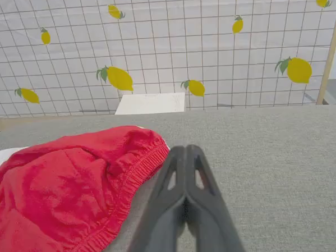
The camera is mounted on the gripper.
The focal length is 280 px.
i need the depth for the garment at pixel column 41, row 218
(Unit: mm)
about 223 mm
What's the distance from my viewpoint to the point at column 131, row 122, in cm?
about 43.1 cm
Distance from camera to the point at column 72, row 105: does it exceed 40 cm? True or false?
true
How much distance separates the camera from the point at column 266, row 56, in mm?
about 857 mm
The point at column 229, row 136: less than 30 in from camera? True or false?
true
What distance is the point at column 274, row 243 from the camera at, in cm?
about 22.6 cm
